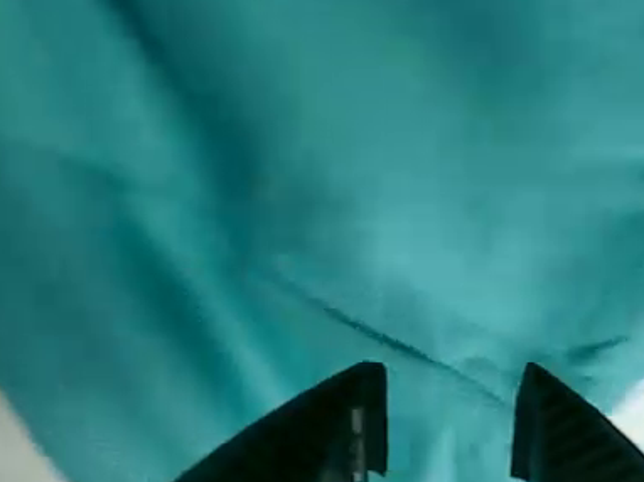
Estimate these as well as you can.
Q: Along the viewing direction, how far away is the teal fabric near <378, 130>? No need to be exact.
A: Roughly 6 inches
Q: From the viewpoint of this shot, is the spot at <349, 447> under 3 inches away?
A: No
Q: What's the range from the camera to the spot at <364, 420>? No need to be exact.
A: Roughly 5 inches
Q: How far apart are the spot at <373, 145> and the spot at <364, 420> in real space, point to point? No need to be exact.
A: Roughly 2 inches
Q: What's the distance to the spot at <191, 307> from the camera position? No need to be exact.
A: Roughly 7 inches
